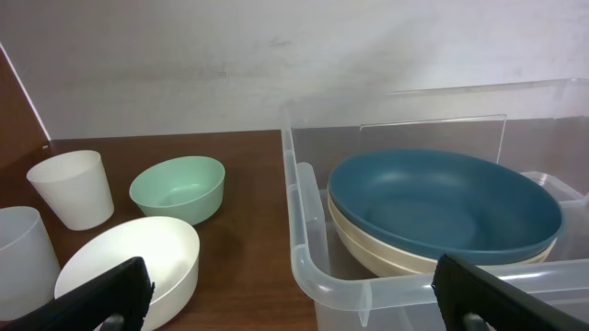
Which side, left or right, should the arm veer to avoid clipping the white bowl near (x=158, y=238)?
=> Right.
Trimming one side off the image so that the blue bowl near (x=440, y=202) stays in, which side goes, the left or right?
=> Left.
